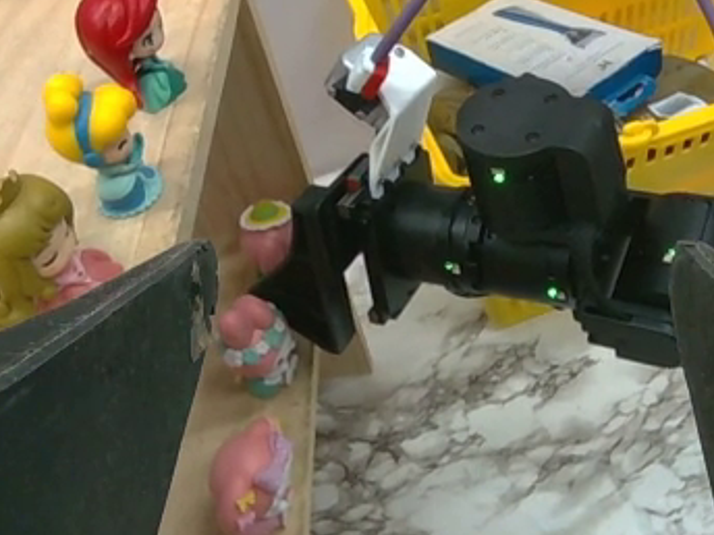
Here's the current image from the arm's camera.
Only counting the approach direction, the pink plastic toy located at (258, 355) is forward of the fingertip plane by 4.9 inches.
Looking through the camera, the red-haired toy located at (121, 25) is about 12.6 inches away.
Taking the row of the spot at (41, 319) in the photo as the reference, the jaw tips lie above it.
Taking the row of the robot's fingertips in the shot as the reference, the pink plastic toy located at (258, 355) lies below it.
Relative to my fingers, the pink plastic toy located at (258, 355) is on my left.
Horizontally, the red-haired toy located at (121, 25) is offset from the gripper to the left.
